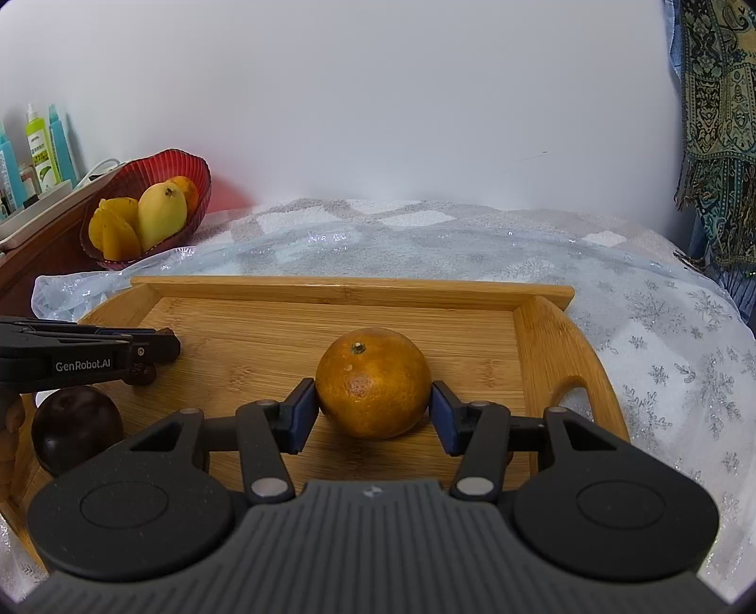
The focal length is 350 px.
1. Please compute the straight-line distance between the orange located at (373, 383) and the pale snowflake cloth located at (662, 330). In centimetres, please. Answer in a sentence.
Taking depth into account, the orange located at (373, 383) and the pale snowflake cloth located at (662, 330) are 24.5 cm apart.
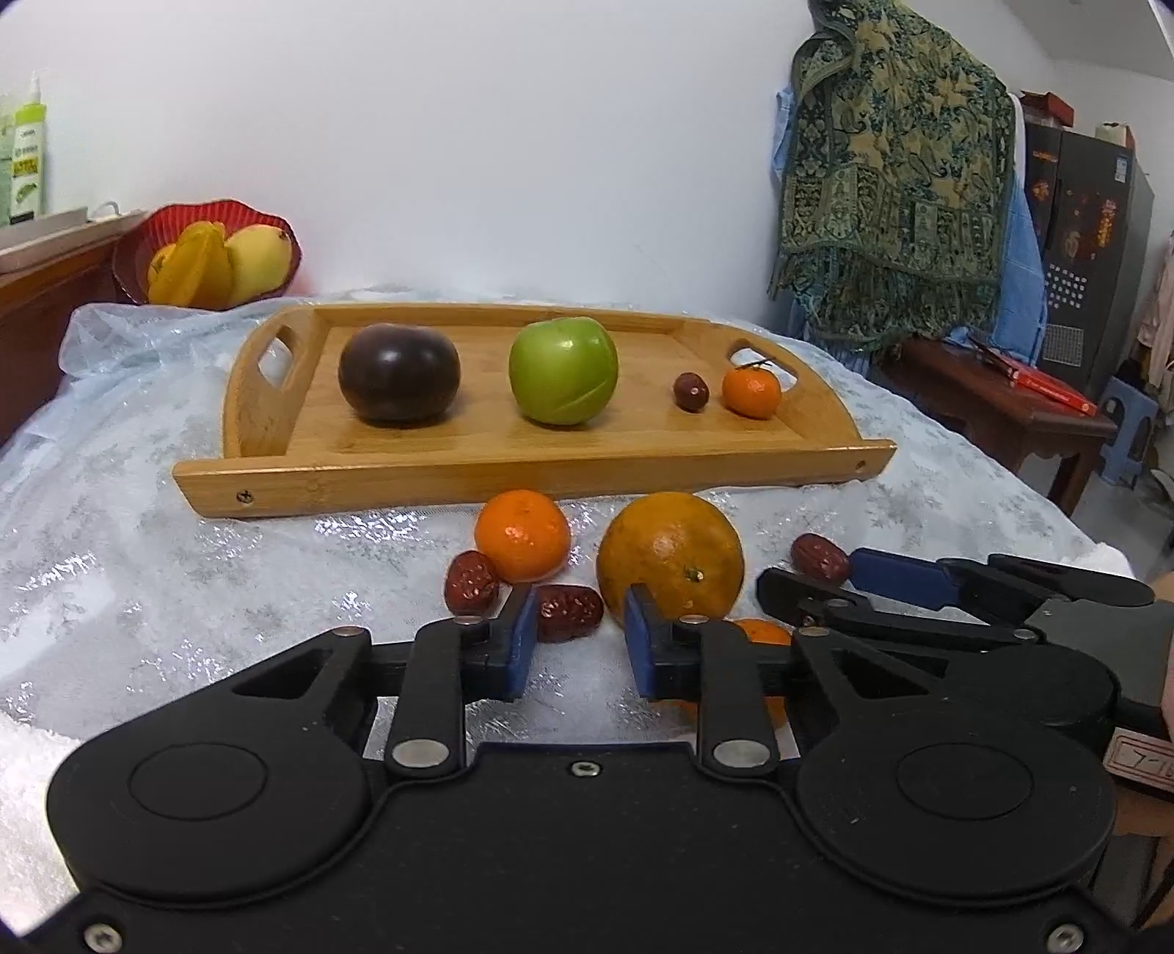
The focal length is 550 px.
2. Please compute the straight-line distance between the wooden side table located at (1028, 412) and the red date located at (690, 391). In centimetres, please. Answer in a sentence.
Taking depth into account, the wooden side table located at (1028, 412) and the red date located at (690, 391) are 55.0 cm apart.
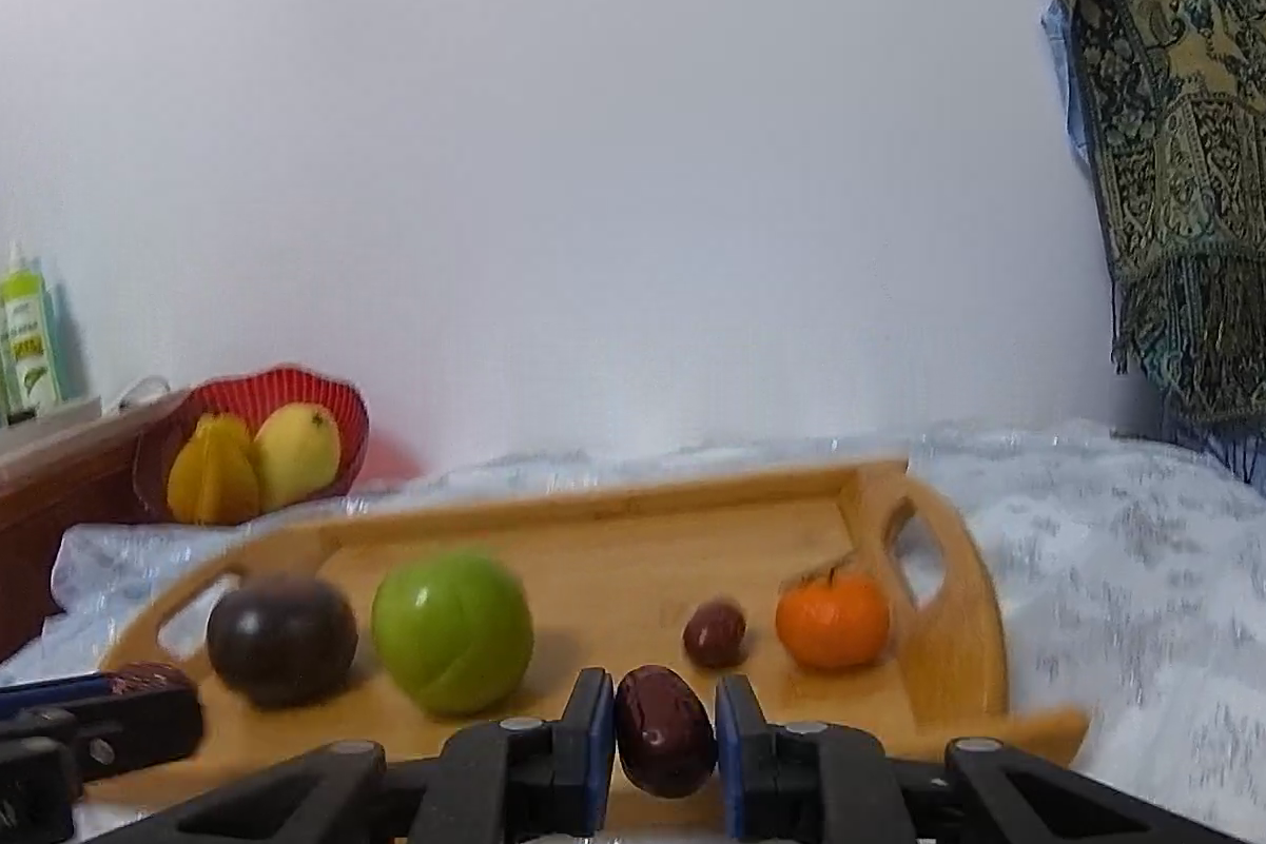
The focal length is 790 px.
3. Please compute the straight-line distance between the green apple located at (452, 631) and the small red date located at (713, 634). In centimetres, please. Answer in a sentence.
Taking depth into account, the green apple located at (452, 631) and the small red date located at (713, 634) are 9.1 cm apart.
